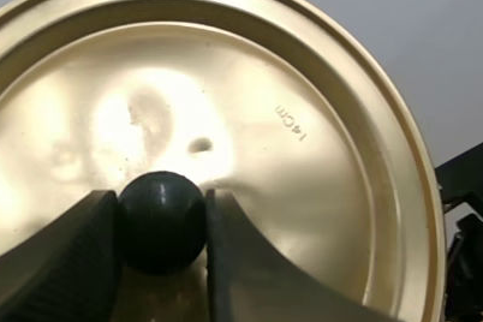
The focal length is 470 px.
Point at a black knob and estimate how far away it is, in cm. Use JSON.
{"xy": [162, 222], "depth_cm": 12.1}
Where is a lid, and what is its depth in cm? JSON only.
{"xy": [123, 72], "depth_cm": 15.5}
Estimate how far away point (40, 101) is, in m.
0.150
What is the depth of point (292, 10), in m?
0.157
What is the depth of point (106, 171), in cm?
14.4
